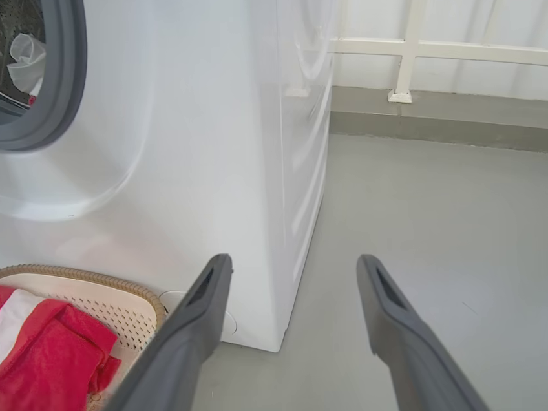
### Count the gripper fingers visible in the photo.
two fingers

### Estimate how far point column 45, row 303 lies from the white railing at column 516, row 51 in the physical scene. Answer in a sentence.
The vector from the white railing at column 516, row 51 to point column 45, row 303 has a length of 49.5 inches.

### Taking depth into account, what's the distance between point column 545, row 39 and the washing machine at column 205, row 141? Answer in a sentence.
The washing machine at column 205, row 141 lies at a distance from point column 545, row 39 of about 45.0 inches.

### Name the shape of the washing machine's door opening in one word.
round

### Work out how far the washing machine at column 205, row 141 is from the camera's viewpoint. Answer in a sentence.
The washing machine at column 205, row 141 appears at a camera distance of 9.7 inches.

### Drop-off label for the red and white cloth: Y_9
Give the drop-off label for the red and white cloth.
Y_9

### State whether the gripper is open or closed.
open

